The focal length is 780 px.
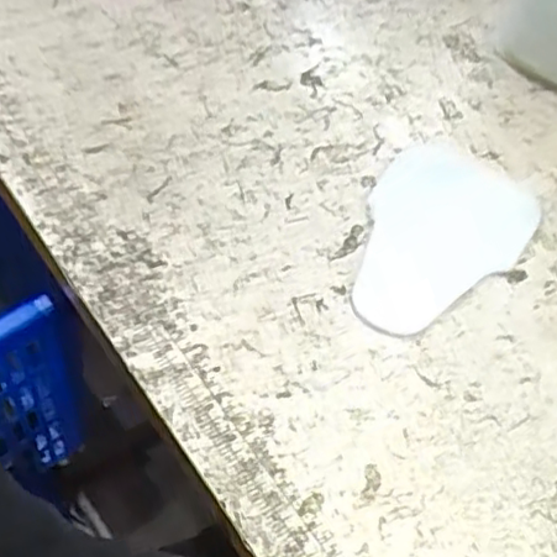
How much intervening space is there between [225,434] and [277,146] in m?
0.25

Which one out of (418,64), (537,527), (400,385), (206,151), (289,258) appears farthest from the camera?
(418,64)

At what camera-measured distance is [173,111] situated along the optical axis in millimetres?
635

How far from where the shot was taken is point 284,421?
479mm

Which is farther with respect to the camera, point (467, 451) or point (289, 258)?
point (289, 258)

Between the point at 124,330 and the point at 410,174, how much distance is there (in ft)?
0.81

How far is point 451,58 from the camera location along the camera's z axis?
2.304ft

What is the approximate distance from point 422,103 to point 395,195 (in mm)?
109

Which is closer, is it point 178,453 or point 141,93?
point 178,453

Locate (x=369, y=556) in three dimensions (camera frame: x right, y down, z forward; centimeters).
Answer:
(5.2, 15.9, 43.3)

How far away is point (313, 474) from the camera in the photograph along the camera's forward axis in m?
0.46

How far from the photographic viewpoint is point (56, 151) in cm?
60.2

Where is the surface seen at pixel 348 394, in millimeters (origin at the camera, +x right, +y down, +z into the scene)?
(44, 74, 493)

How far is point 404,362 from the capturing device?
0.51 meters

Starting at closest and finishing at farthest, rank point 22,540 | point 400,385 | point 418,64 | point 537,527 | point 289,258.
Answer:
point 22,540 → point 537,527 → point 400,385 → point 289,258 → point 418,64

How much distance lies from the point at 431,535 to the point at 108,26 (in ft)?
1.61

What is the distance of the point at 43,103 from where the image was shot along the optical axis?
0.63 m

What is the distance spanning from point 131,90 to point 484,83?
0.29 m

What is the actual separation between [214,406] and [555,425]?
0.708 ft

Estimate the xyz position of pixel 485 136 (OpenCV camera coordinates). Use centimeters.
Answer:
(16.1, -10.8, 63.8)

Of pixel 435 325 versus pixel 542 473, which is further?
pixel 435 325

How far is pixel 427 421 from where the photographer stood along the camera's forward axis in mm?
488

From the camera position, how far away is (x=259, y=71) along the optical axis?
0.67 meters
